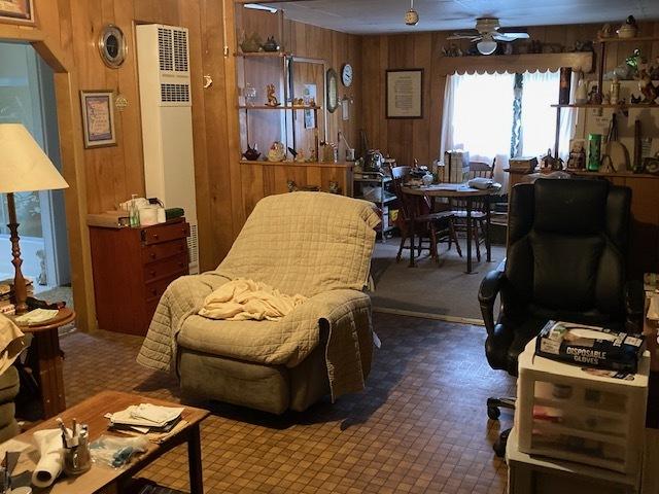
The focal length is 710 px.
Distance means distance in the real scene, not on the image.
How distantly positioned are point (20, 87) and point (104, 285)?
6.66 feet

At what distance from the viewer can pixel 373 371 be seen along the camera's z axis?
3996 mm

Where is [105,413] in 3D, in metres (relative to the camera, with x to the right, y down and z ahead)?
(-0.82, 0.61, 2.62)

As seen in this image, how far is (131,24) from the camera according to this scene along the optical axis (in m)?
4.85

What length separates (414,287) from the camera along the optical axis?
575cm

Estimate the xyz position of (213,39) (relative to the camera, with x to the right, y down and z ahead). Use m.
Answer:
(-0.85, -1.52, 5.20)

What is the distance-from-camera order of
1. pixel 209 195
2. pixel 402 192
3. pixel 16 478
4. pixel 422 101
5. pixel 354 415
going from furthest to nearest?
pixel 422 101, pixel 402 192, pixel 209 195, pixel 354 415, pixel 16 478

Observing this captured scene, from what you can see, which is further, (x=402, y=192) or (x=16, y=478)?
(x=402, y=192)

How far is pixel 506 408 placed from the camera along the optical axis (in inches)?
133

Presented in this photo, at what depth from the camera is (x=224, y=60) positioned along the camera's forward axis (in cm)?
518

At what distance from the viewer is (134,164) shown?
16.4ft

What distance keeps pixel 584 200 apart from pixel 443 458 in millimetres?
1409

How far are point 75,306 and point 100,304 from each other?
17 centimetres

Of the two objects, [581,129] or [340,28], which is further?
[340,28]

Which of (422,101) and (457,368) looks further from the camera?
(422,101)

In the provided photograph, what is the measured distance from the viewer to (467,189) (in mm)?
6457

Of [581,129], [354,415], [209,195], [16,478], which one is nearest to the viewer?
[16,478]

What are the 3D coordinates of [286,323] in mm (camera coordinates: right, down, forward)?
(-195, 351, 3252)

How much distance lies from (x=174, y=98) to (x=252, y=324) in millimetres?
2357

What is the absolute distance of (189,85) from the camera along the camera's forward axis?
5.23 meters

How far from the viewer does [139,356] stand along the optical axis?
143 inches

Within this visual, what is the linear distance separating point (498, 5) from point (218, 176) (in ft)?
9.02

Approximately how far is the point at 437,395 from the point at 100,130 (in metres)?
2.77
